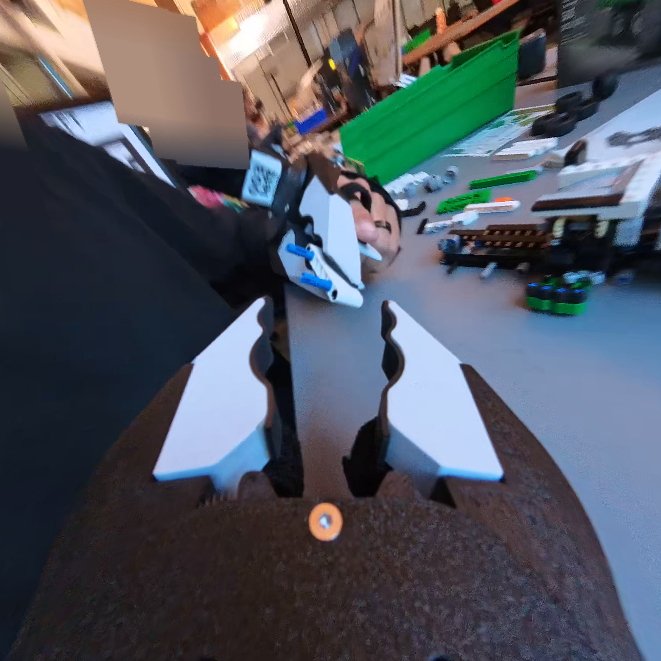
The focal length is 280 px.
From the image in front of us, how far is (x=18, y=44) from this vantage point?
2.303 meters

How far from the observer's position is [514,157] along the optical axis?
360mm

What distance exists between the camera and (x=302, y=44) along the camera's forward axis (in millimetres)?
3251

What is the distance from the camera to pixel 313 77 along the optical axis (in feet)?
8.561

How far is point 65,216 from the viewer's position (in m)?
0.235

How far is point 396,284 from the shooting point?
0.292 meters

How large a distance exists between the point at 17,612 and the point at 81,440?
83 mm

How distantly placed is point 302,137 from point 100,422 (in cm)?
295.0

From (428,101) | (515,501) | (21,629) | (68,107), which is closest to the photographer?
(515,501)

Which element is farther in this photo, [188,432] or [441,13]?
[441,13]

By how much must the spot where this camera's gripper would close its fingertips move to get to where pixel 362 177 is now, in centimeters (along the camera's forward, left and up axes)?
(9.2, -2.9, 12.0)

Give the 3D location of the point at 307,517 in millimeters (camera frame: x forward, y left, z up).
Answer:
(50, 4, -34)

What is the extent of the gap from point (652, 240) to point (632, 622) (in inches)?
6.86

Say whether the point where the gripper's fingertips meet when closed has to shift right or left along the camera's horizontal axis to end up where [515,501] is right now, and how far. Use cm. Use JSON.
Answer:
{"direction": "right", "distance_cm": 3.8}

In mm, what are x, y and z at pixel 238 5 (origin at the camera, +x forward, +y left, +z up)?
(4404, 1468, 5164)

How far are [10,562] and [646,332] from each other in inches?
14.22

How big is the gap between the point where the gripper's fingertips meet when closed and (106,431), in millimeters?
182

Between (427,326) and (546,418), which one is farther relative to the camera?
(427,326)

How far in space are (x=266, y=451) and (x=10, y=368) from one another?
203 millimetres

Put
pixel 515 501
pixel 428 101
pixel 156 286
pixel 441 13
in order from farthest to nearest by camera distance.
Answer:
pixel 441 13, pixel 428 101, pixel 156 286, pixel 515 501

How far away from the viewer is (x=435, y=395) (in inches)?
3.14

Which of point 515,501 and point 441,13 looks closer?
point 515,501

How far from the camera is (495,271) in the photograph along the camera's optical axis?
0.780 feet

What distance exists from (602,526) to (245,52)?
21.948 feet

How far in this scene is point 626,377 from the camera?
0.142 meters

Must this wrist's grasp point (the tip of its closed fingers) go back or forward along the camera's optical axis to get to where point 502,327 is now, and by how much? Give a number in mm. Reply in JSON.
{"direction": "forward", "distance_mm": 44}

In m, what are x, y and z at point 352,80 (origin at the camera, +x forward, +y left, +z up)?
(1.206, -0.094, 1.089)
